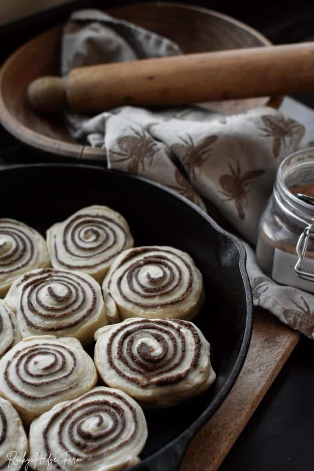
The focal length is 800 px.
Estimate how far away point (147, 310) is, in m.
0.614
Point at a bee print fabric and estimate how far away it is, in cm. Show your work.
Pixel: (180, 132)
Edges: (63, 43), (267, 196)
Size in pixels = √((267 - 63)² + (196 - 43)²) = 255 px
Physical size ≈ 22.1 cm
Distance from the camera = focal length · physical size / size in pixels = 800 · 22.1 / 255 = 69.3 cm
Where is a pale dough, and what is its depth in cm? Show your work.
Pixel: (154, 360)
Edges: (95, 350), (214, 371)
Size in pixels = √((214 - 95)² + (371 - 350)²) = 121 px
Physical size ≈ 8.6 cm
Distance from the camera = focal length · physical size / size in pixels = 800 · 8.6 / 121 = 56.9 cm
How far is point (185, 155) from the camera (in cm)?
68.7
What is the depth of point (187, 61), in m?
0.737
